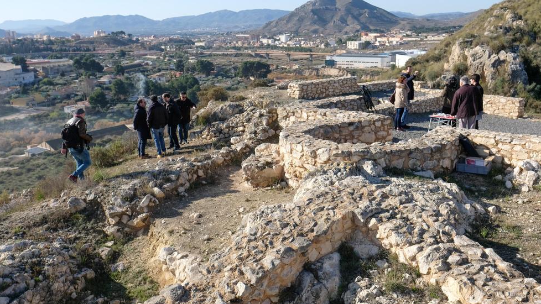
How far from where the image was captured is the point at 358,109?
1385 cm

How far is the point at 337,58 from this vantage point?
7578cm

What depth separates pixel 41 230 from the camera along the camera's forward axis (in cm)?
713

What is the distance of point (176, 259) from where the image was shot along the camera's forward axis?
18.3 feet

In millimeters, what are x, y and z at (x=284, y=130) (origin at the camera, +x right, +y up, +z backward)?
(305, 462, -8832)

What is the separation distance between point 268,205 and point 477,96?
624 centimetres

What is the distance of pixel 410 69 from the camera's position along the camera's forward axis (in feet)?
39.0

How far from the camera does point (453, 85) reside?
438 inches

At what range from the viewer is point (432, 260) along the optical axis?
4.29 metres

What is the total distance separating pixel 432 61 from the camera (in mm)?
27878

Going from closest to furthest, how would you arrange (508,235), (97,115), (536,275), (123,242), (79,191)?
1. (536,275)
2. (508,235)
3. (123,242)
4. (79,191)
5. (97,115)

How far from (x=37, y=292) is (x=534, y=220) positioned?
21.8 feet

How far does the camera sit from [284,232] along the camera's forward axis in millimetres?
4883

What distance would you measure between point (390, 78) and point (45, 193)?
809 inches

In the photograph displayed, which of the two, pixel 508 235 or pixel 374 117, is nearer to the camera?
pixel 508 235

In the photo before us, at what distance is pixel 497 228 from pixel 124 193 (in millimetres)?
6209

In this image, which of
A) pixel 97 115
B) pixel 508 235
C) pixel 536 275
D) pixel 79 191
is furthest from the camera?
pixel 97 115

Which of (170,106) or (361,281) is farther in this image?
(170,106)

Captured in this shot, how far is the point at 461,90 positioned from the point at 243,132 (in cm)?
614

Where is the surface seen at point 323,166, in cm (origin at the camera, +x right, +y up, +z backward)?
(93, -25, -724)

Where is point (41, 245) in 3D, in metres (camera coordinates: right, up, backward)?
(-3.17, -1.30, -6.00)

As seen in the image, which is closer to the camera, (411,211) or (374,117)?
(411,211)

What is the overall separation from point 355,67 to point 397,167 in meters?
60.6
